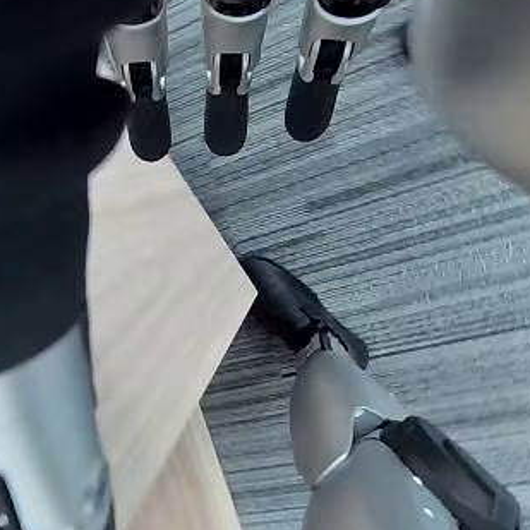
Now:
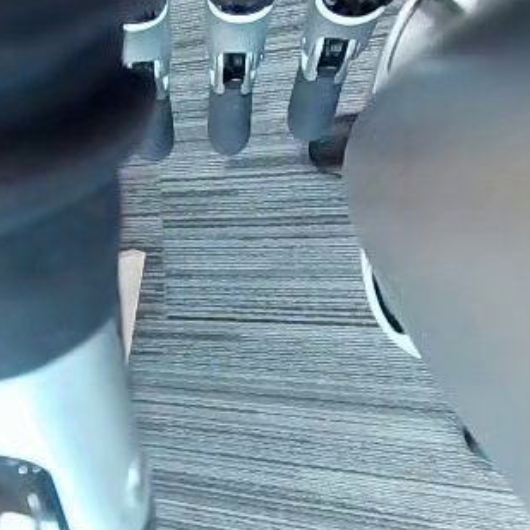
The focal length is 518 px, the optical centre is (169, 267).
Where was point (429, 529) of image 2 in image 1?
out of view
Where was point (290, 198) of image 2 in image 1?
[385, 225]
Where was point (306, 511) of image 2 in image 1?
out of view
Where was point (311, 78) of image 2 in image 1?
on the gripper
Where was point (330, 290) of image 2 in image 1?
[453, 307]
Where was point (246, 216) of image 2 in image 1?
[341, 256]
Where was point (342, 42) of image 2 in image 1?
on the gripper
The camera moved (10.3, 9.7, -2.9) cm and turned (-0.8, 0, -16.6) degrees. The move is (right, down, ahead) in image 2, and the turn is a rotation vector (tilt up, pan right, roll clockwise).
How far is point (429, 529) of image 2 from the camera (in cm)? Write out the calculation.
In image 1: out of view, so can't triangulate
Depth by eye ~ 60.9 cm
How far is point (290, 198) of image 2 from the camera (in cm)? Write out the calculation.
In image 1: (385, 225)
Lens distortion: small
Corrected for the turn = (385, 225) rotated by (0.8, 0, 16.6) degrees = (389, 281)
Disparity in x = 389 - 290 = 99 px
Pixels from centre = 389 - 169 = 220 px
Depth = (focal length * move right - pixels from centre * move ahead) / disparity = (518 * 10.3 - 220 * (-2.9)) / 99 = (5335.4 - (-638)) / 99 = 5973.4 / 99 = 60.3 cm
